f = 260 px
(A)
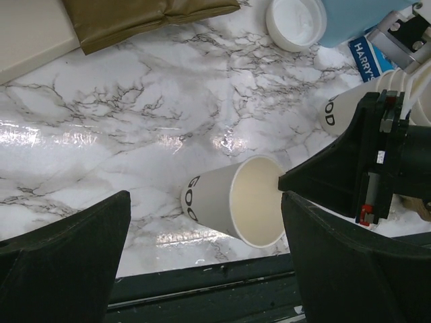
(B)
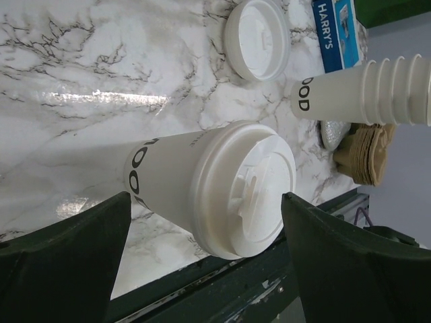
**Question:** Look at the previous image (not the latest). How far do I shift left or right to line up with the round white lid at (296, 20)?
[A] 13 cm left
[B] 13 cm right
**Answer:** [B]

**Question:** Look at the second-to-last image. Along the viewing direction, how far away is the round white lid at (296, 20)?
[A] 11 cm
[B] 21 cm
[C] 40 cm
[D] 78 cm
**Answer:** [C]

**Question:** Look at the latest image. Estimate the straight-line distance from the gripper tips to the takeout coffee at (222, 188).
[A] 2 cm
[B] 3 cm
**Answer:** [A]

